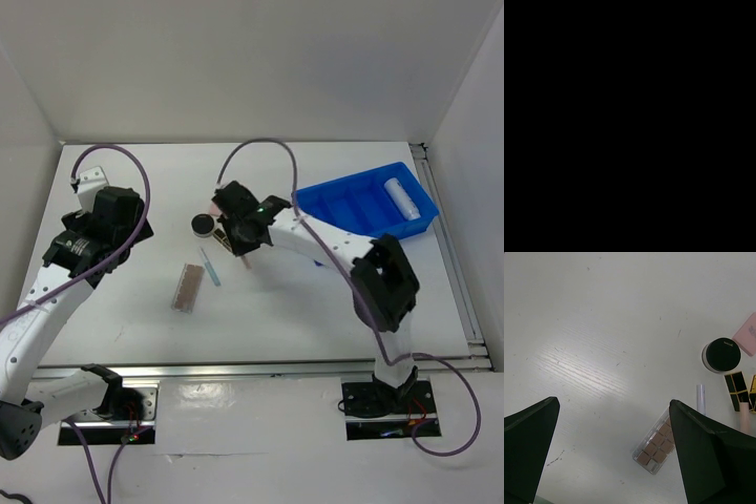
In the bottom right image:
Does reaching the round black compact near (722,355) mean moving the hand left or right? right
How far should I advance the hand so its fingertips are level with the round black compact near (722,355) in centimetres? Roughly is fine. about 19 centimetres
